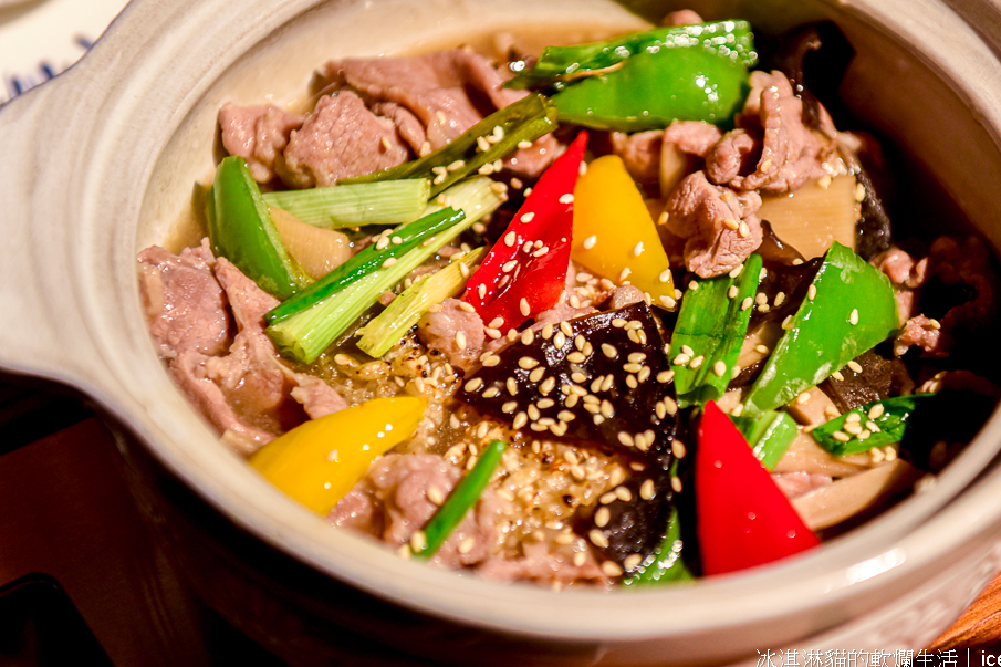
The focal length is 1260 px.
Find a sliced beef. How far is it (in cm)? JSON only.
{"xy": [431, 87], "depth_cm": 29.5}
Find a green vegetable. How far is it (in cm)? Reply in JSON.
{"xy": [635, 44], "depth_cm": 29.2}
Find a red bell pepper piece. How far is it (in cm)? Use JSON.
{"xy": [530, 250], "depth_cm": 27.2}
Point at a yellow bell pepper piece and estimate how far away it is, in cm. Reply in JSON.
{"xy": [336, 450], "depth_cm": 23.6}
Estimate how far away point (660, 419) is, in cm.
25.0
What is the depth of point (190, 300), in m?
0.251
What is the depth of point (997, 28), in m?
0.258
